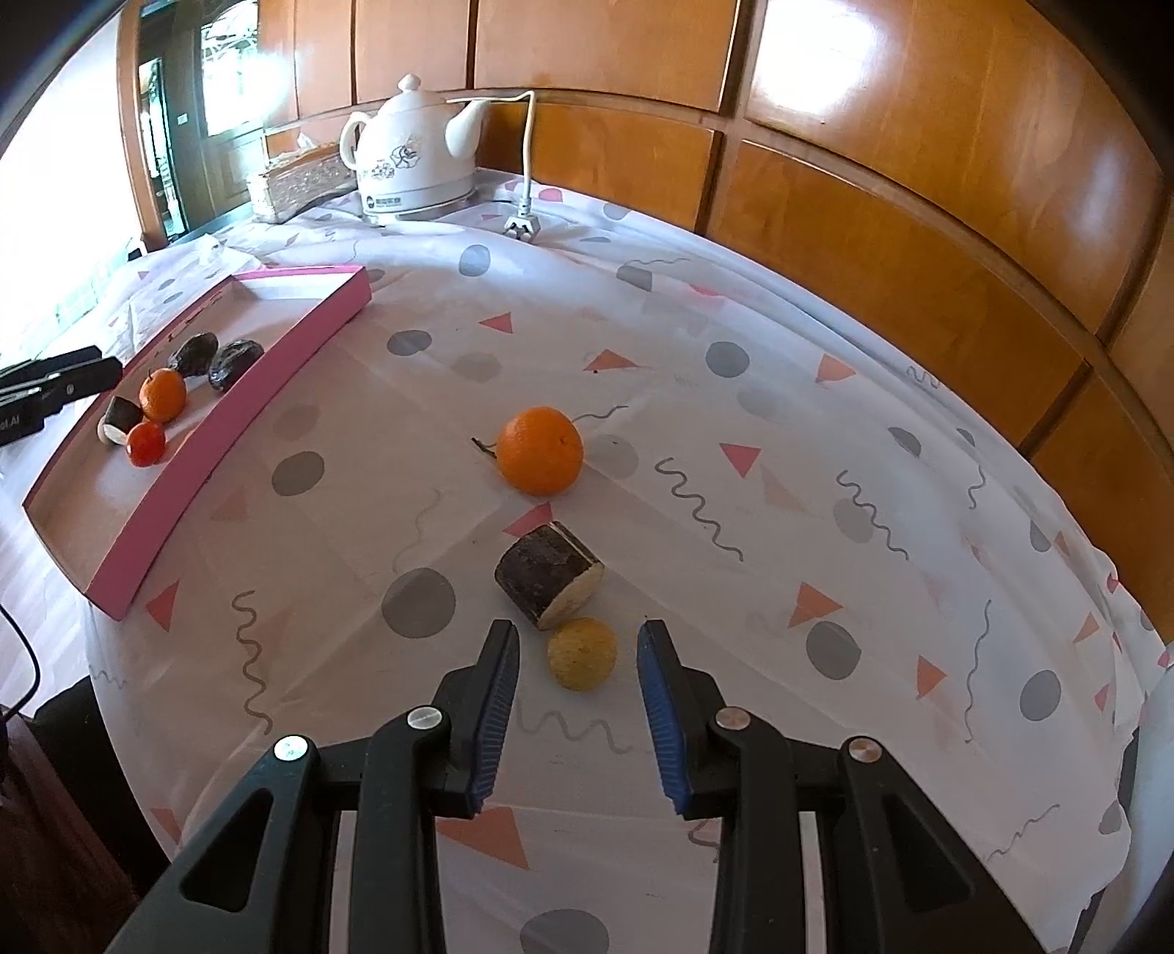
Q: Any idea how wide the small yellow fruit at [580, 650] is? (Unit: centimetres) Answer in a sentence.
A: From the image, the width of the small yellow fruit at [580, 650] is estimated at 2.5 centimetres.
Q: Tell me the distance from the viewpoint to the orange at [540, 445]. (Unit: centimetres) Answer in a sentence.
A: In this image, the depth of the orange at [540, 445] is roughly 19.3 centimetres.
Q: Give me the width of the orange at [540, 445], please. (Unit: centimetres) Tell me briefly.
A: The orange at [540, 445] is approximately 3.9 centimetres in width.
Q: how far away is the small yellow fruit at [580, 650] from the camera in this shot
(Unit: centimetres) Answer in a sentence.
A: From where the picture was taken, the small yellow fruit at [580, 650] is about 15.3 centimetres away.
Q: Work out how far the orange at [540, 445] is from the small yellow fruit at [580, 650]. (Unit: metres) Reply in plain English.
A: Straight-line distance, the orange at [540, 445] to the small yellow fruit at [580, 650]: 0.088 metres.
